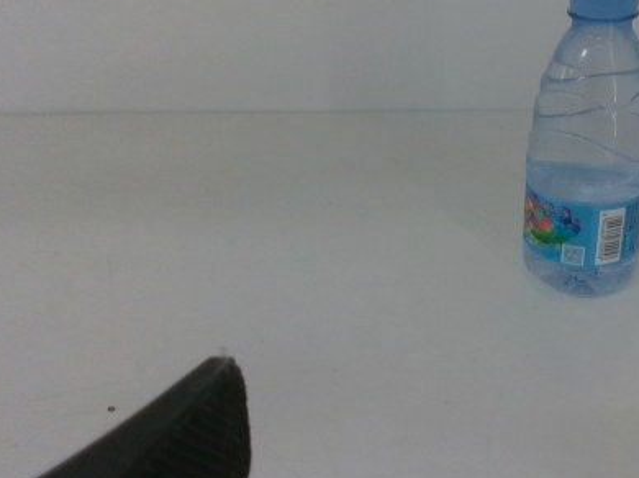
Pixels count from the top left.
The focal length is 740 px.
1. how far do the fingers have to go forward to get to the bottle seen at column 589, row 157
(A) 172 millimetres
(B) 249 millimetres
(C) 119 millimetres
(B)
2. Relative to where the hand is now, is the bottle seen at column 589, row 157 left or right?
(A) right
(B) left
(A)
